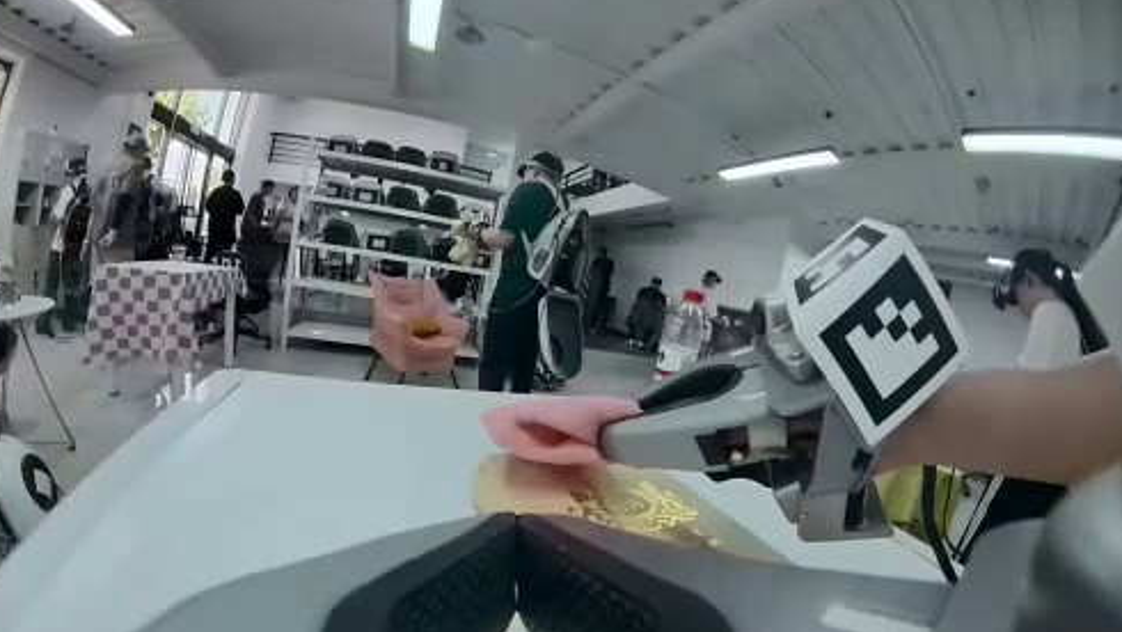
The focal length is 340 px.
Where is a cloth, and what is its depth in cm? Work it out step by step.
Position in the image: (557, 431)
Endpoints: (562, 399), (562, 463)
Apparent span = 463 - 399 = 64 px
True span ≈ 4.1 cm
Distance = focal length × true span / apparent span = 340 × 4.1 / 64 = 21.8 cm
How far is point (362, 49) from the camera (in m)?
2.425
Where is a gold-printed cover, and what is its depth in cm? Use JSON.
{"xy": [656, 504], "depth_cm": 23.7}
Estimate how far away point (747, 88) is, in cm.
213.0
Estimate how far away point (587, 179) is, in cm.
550.9
